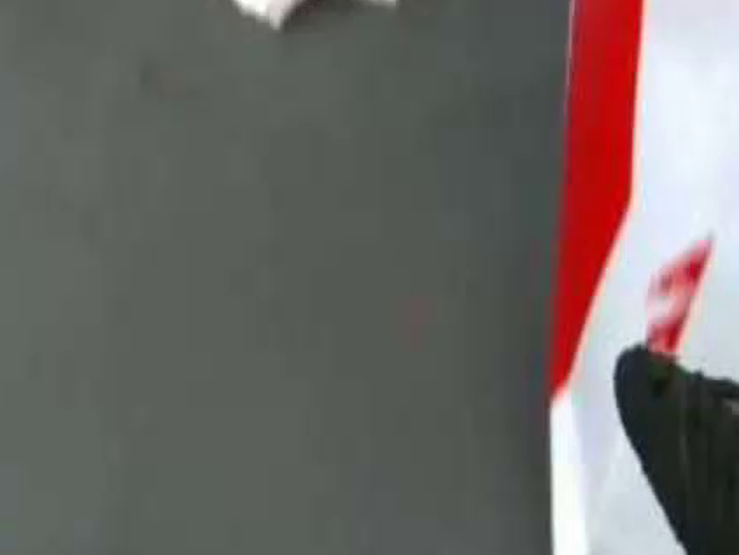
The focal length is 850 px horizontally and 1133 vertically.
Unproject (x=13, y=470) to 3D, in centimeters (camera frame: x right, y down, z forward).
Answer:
(-11.0, 4.5, 24.8)

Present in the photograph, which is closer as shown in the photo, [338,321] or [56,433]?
[56,433]

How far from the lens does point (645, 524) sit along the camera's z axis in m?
0.212

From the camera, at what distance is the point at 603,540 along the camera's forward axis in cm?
22.1

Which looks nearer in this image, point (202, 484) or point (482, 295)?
point (202, 484)

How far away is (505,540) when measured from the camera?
0.837ft

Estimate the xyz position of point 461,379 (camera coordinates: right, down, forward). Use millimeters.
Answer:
(29, 26, 293)

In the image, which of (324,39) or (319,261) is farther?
(324,39)

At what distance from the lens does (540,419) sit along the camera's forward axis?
28.6 centimetres

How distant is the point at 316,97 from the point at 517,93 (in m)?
0.089

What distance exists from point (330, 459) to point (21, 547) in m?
0.096

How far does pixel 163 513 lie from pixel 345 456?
0.059 metres

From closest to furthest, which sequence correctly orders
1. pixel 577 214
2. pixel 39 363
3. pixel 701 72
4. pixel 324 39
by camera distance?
1. pixel 701 72
2. pixel 577 214
3. pixel 39 363
4. pixel 324 39

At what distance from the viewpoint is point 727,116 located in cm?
17.8

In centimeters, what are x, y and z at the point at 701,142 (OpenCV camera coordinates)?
(6.3, -1.9, 18.4)

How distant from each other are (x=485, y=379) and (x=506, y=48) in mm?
173

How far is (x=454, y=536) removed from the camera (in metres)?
0.254

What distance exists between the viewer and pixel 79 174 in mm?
341

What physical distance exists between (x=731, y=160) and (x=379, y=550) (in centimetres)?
12.0

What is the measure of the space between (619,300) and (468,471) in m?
0.077

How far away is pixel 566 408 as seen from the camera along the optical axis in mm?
241

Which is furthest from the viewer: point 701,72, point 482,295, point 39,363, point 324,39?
point 324,39

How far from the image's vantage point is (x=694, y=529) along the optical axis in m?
0.117
